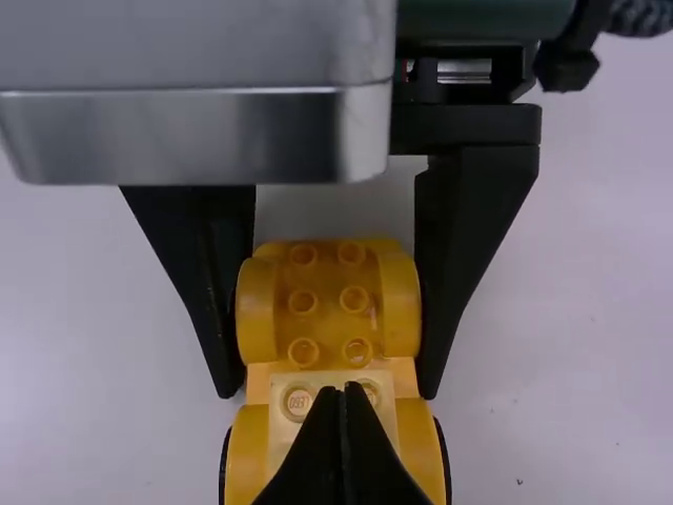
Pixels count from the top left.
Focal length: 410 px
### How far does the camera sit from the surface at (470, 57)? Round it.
9 cm

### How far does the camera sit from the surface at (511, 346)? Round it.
14 cm

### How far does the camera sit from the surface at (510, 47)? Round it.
9 cm

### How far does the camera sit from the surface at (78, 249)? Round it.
16 cm

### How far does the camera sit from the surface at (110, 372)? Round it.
14 cm

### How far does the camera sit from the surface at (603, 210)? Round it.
17 cm

